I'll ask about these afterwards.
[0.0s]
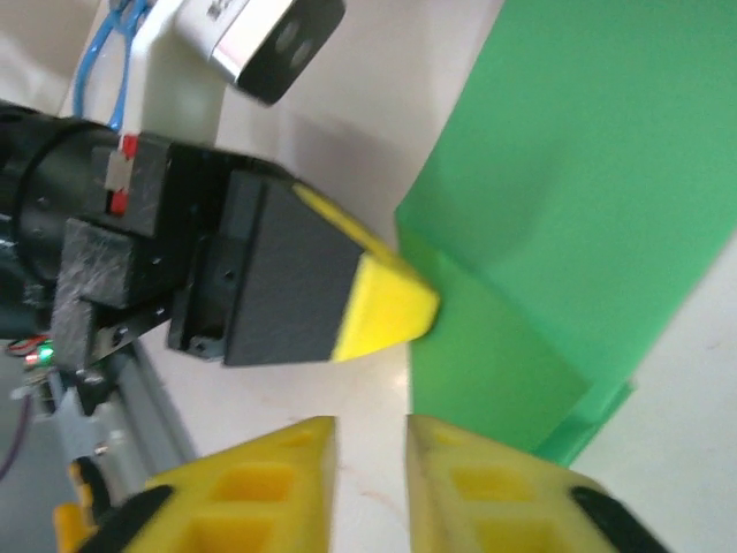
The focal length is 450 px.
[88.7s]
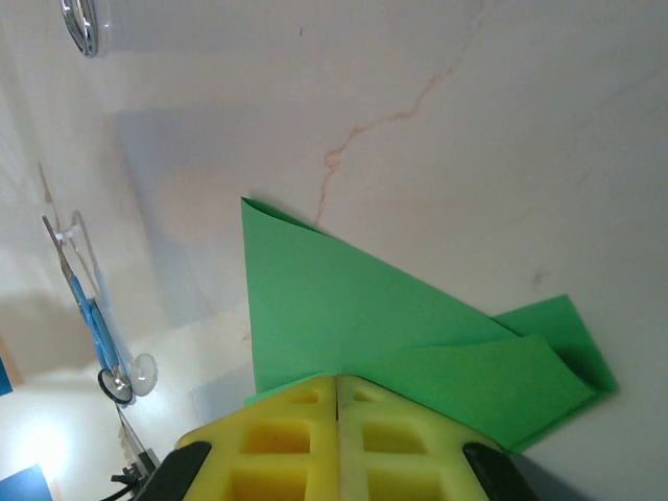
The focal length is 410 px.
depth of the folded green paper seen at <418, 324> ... 2.7 inches
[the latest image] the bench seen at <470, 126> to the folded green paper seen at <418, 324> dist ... 1.3 inches
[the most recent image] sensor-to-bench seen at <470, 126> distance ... 2.1 inches
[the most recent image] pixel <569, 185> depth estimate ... 1.8 inches
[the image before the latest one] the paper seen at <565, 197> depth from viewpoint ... 5.5 inches
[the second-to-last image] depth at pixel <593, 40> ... 5.6 inches
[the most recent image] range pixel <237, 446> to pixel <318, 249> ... 1.6 inches
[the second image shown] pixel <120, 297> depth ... 13.7 inches
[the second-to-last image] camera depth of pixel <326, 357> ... 5.4 inches
